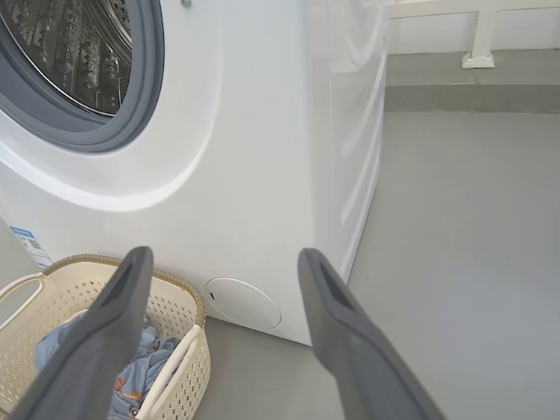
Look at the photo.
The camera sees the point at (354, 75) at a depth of 43.1cm.
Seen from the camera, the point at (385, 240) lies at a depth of 70.3cm.
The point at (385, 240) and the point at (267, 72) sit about 48.5cm from each other.
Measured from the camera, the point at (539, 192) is 76.4cm away.
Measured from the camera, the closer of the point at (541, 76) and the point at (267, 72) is the point at (267, 72).
